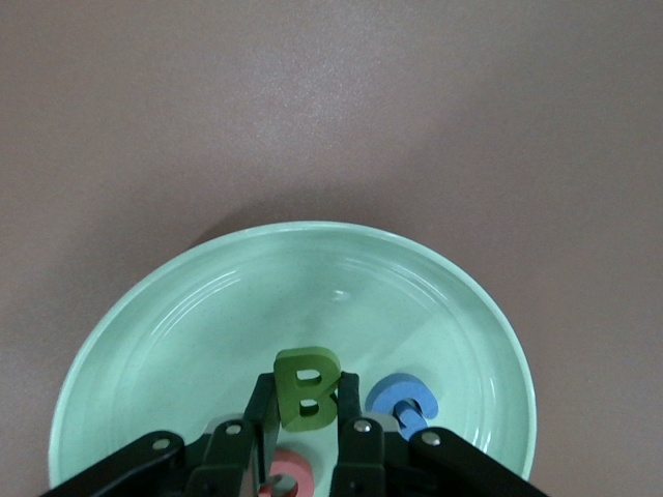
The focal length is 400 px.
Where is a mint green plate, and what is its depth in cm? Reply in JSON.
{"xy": [173, 359], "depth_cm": 17.2}
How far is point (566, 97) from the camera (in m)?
0.177
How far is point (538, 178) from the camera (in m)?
0.182
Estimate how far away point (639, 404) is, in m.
0.210
